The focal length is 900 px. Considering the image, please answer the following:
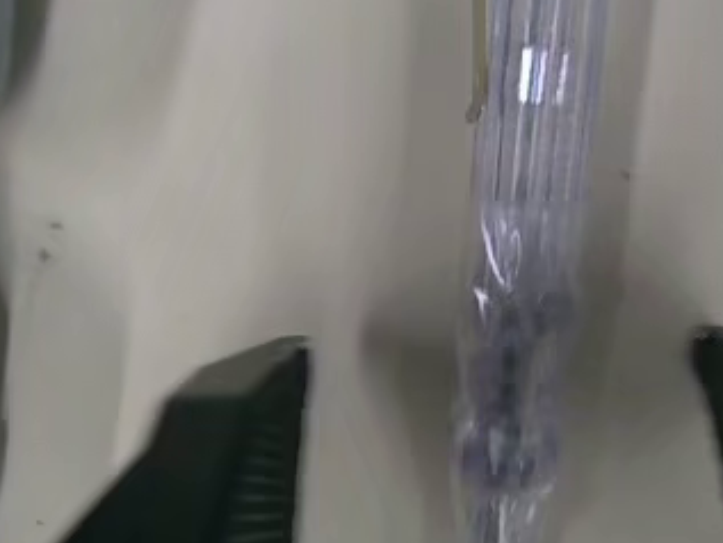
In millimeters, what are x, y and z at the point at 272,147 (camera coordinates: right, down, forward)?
(-11, -15, 108)

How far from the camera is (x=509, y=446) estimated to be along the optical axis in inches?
3.99

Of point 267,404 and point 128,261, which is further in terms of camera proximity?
point 128,261

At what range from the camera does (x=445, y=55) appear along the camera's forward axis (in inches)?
3.94

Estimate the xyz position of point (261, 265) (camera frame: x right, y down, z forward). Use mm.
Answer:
(-12, -1, 111)

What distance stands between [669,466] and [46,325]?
81 mm

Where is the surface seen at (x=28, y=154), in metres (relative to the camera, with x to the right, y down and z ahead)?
(-0.042, -0.015, 0.115)

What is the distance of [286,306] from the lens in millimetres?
111

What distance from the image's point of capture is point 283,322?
0.112m

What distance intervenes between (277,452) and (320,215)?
0.030 metres

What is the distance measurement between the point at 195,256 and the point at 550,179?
0.045 metres

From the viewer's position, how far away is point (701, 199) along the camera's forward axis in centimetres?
9.6

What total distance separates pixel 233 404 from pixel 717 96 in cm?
6.0

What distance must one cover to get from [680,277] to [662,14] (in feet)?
0.094

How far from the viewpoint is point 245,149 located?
0.108 meters

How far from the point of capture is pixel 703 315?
0.099m

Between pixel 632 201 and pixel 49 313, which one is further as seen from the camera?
pixel 49 313

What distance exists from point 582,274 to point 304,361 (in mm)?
34

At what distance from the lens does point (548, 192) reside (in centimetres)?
9.5

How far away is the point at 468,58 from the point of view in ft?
0.327
